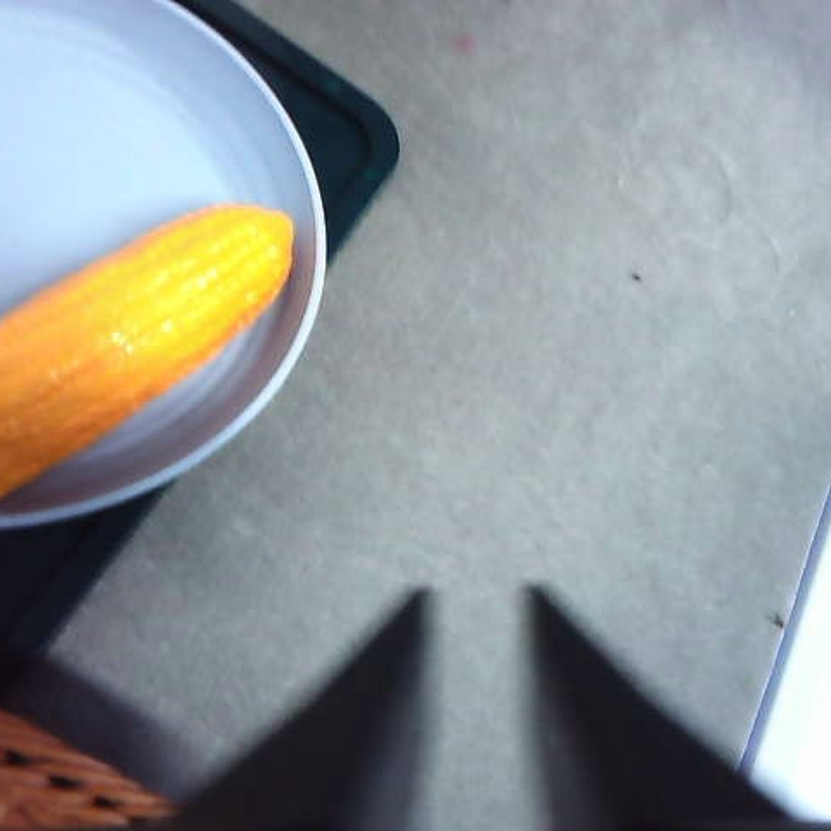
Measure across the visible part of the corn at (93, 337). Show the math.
Physical size ≈ 4.3 cm
Edges: (60, 283), (138, 408)
Size in the image = √((138 - 60)² + (408 - 283)²) = 147 px
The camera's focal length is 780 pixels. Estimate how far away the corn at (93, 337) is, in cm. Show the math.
Distance from the camera = focal length · physical size / size in the image = 780 · 4.3 / 147 = 22.8 cm
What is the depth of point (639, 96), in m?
0.397
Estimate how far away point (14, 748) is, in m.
0.198
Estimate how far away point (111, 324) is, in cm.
23.3
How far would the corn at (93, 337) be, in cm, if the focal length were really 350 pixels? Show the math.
Distance from the camera = focal length · physical size / size in the image = 350 · 4.3 / 147 = 10.2 cm
